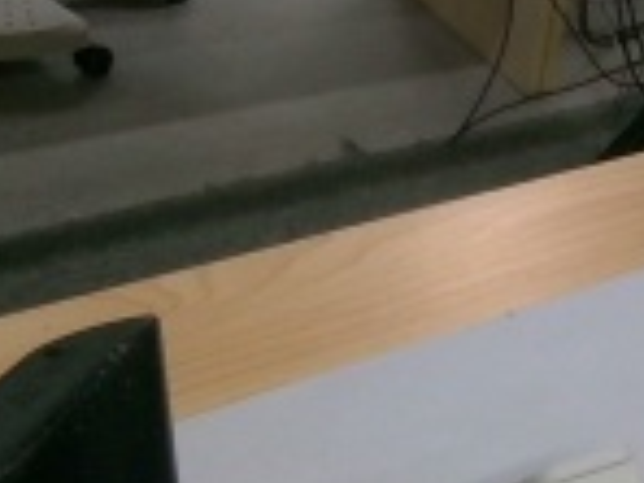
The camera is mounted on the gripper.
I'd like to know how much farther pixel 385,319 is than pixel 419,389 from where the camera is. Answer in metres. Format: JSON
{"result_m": 0.062}

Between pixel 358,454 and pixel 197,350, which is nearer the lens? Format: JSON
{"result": "pixel 358,454"}

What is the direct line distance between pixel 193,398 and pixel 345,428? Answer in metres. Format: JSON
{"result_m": 0.069}

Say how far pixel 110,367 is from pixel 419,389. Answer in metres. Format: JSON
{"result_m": 0.252}

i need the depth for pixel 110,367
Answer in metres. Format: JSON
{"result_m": 0.088}

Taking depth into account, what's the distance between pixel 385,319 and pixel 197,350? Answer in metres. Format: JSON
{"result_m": 0.076}

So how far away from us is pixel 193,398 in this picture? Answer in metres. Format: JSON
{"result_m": 0.357}

